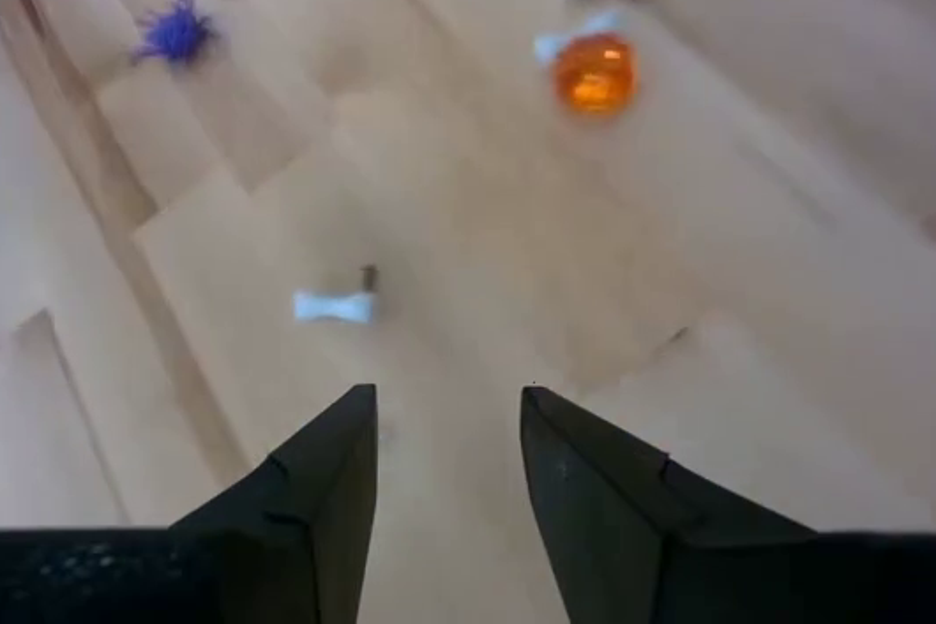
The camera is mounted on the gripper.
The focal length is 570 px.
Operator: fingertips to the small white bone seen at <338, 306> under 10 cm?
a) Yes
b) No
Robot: a
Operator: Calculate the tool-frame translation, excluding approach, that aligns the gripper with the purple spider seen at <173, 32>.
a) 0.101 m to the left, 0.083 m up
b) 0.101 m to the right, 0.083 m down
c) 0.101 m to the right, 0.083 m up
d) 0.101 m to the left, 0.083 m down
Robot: a
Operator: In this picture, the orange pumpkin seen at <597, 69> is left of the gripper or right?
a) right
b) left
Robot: a
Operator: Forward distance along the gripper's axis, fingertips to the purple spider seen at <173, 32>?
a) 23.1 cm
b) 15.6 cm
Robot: b
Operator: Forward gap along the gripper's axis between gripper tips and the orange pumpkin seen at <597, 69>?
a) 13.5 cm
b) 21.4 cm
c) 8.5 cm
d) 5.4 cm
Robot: c
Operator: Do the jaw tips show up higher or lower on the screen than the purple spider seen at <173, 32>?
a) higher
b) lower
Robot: b
